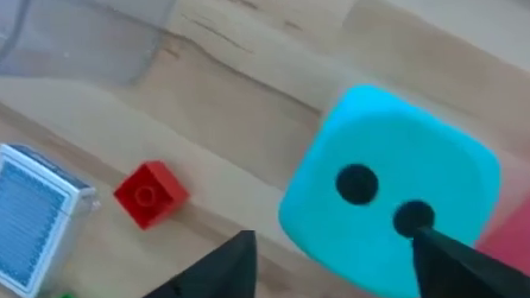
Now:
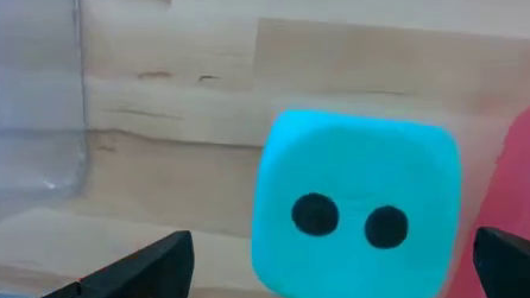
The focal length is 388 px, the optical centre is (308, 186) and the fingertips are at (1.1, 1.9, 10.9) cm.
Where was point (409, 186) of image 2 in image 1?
[449, 194]
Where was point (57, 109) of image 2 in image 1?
[146, 0]
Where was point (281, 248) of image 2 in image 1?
[315, 203]
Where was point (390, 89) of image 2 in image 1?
[453, 103]
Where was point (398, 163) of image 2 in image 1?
[448, 168]
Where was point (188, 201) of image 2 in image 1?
[229, 130]
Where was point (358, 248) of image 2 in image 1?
[383, 228]
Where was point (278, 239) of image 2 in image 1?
[316, 194]
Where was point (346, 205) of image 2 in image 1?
[387, 187]
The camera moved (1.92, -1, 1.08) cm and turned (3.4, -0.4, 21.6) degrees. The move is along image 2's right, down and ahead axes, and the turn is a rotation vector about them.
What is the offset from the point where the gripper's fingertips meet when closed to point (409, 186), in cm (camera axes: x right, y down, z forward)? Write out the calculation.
Match in image 1: (449, 194)
Lens distortion: small
Without the rotation = (449, 194) rotated by (-3.4, 0.4, -21.6) degrees = (449, 163)
Disparity in x = 449 − 409 = 40 px
Pixels from centre = 449 − 308 = 141 px
Depth = (focal length × move right − pixels from centre × move ahead) ÷ disparity = (388 × 1.92 − 141 × 1.08) ÷ 40 = (744.96 − 152.28) ÷ 40 = 592.68 ÷ 40 = 14.8 cm
Right of the camera = (x − centre x) × depth ÷ focal length = (409 − 308) × 14.8 ÷ 388 = 3.9 cm
Down from the camera = (y − centre y) × depth ÷ focal length = (186 − 186) × 14.8 ÷ 388 = 0.0 cm
From the fingertips = (right, down, depth) − fingertips = (3.9, 0.0, 14.8) − (1.1, 1.9, 10.9) = (2.8, -1.9, 3.9) cm
Is that point where the fingertips would close? no
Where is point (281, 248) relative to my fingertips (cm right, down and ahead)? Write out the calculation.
Match in image 1: (315, 203)
Lens distortion: small
Without the rotation = (315, 203) rotated by (-3.4, 0.4, -21.6) degrees = (328, 221)
Disparity in x = 328 − 281 = 47 px
Pixels from centre = 328 − 308 = 20 px
Depth = (focal length × move right − pixels from centre × move ahead) ÷ disparity = (388 × 1.92 − 20 × 1.08) ÷ 47 = (744.96 − 21.6) ÷ 47 = 723.36 ÷ 47 = 15.4 cm
Right of the camera = (x − centre x) × depth ÷ focal length = (281 − 308) × 15.4 ÷ 388 = -1.1 cm
Down from the camera = (y − centre y) × depth ÷ focal length = (248 − 186) × 15.4 ÷ 388 = 2.5 cm
From the fingertips = (right, down, depth) − fingertips = (-1.1, 2.5, 15.4) − (1.1, 1.9, 10.9) = (-2.2, 0.6, 4.5) cm
Is that point where the fingertips would close? no
